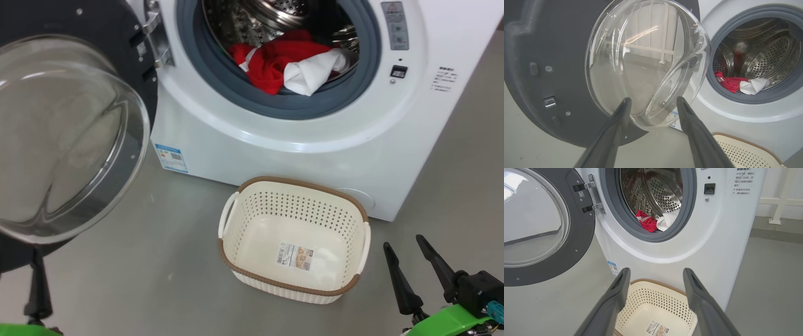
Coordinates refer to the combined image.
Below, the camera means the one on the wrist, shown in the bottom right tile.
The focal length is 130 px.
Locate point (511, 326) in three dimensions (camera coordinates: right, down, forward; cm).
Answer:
(-73.3, 38.2, 60.5)

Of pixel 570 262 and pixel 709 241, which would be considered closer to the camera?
pixel 709 241

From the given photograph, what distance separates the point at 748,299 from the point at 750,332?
0.518 feet

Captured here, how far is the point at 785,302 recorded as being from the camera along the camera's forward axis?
21.15 inches

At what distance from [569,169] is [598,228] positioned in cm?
23.8

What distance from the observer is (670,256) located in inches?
18.57

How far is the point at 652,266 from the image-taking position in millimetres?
533

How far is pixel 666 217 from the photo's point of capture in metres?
0.484

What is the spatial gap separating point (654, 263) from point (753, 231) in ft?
2.967

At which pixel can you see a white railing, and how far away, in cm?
(790,201), 91.2 cm

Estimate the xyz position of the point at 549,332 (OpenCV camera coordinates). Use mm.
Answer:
(-483, 371, 563)

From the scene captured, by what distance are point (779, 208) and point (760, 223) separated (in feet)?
0.499

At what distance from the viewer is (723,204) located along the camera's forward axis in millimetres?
290

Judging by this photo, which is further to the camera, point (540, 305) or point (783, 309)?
point (540, 305)

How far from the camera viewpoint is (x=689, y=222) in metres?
0.372

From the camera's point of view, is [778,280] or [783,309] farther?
[778,280]

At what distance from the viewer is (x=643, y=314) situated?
58.5 cm

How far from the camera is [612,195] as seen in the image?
1.683 feet
